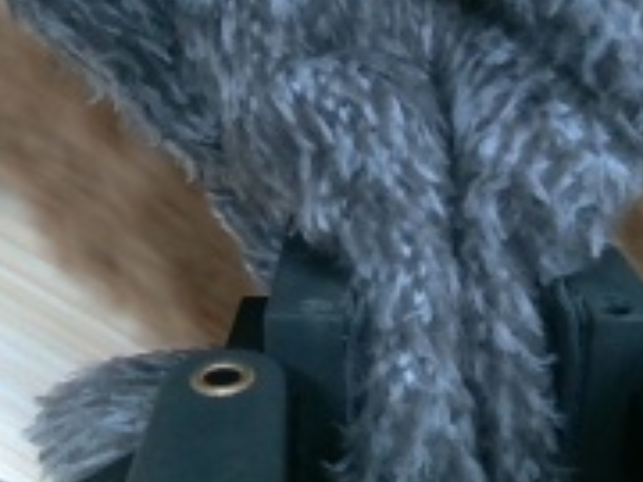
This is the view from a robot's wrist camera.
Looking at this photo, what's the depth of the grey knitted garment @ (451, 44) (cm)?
Depth: 8.6cm.

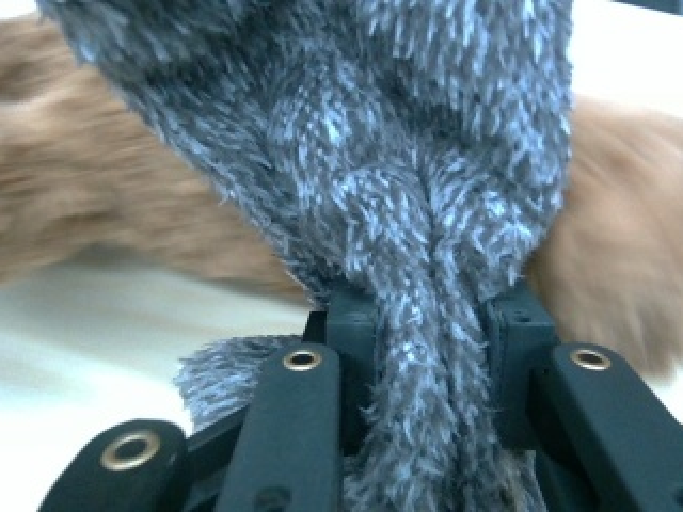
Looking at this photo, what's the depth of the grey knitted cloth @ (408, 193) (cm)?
Depth: 8.5cm.

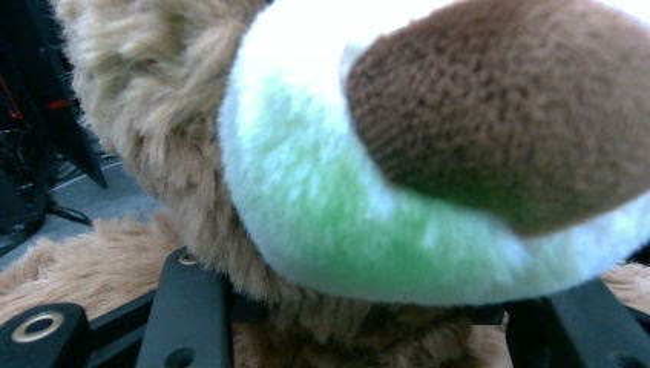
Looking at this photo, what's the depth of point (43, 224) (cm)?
Depth: 145.6cm.

